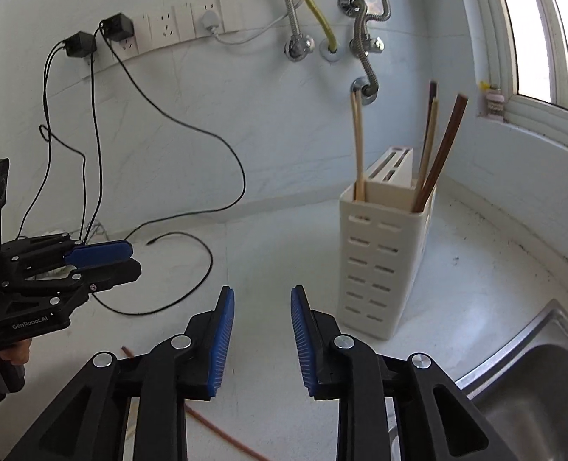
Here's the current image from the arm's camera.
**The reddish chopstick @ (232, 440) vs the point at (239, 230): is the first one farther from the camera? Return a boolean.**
false

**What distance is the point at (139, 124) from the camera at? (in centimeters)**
roughly 43.6 centimeters

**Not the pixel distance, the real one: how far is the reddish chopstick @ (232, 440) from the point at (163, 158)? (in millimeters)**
roughly 504 millimeters

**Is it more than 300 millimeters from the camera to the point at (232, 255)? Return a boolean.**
true

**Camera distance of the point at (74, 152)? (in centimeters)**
roughly 42.1 centimeters

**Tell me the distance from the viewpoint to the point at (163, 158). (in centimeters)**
roughly 48.5 centimeters

